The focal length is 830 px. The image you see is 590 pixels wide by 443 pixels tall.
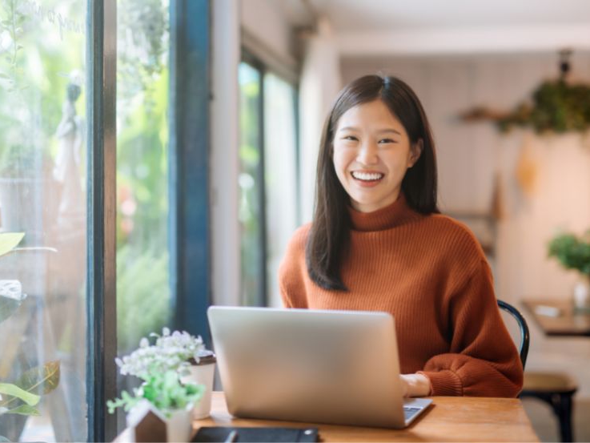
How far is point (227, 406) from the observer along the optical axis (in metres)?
1.45

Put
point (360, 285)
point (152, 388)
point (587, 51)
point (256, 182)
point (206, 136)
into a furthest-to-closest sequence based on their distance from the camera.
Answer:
point (587, 51)
point (256, 182)
point (206, 136)
point (360, 285)
point (152, 388)

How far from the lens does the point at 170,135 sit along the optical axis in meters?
3.00

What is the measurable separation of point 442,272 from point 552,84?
478 centimetres

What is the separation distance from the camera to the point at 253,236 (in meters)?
4.69

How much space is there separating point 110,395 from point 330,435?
0.82 m

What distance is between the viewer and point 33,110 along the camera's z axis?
1.76 meters

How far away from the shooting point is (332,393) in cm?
137

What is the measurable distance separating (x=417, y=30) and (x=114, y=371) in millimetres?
4186

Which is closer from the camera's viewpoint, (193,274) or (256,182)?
(193,274)

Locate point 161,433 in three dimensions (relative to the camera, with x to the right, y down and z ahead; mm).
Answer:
(-205, 326, 1270)

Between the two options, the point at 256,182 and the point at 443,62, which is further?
the point at 443,62

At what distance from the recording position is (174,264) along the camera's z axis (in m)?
3.07

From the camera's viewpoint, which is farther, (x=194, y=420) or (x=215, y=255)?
(x=215, y=255)

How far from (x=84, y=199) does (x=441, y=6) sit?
3492mm

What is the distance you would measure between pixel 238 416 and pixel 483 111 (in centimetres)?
511

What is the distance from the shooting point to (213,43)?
320 cm

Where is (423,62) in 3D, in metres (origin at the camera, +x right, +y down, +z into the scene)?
(0.96, -1.19, 6.31)

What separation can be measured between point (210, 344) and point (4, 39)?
1.75 m

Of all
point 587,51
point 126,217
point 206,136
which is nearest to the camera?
point 126,217

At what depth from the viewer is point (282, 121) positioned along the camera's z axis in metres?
5.19

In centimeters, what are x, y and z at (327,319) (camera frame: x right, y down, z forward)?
(5, 15, 130)

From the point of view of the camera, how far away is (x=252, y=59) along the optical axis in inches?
171
